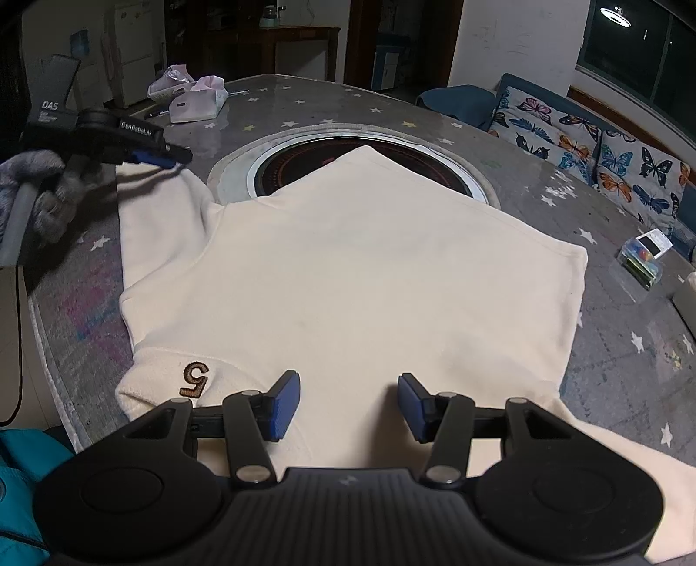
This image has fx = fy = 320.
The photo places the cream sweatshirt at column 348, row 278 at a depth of 221 millimetres.
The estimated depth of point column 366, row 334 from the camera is 191 millimetres.
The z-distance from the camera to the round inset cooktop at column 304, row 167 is 340 millimetres.
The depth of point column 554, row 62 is 1236 millimetres.
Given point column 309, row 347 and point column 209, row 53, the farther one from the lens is point column 209, row 53.
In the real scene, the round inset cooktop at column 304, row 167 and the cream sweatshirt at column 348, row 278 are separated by 186 millimetres, point to point.
